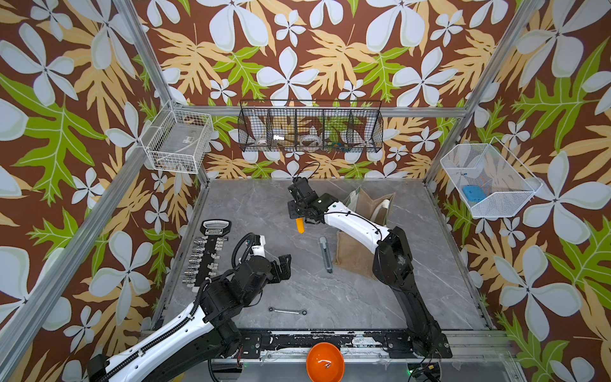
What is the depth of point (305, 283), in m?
0.892
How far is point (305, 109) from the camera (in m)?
0.925
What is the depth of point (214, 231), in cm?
101.4
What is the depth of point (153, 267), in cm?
84.6
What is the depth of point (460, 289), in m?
0.879
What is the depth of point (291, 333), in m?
0.778
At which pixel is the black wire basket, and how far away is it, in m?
(328, 126), 0.982 m
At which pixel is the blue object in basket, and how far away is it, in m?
(473, 193), 0.824 m
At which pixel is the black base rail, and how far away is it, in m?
(273, 343), 0.762 m
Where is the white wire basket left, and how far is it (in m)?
(176, 140), 0.861 m
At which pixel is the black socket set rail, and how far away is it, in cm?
(202, 261), 93.3 cm
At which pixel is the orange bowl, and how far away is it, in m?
(325, 362), 0.720 m
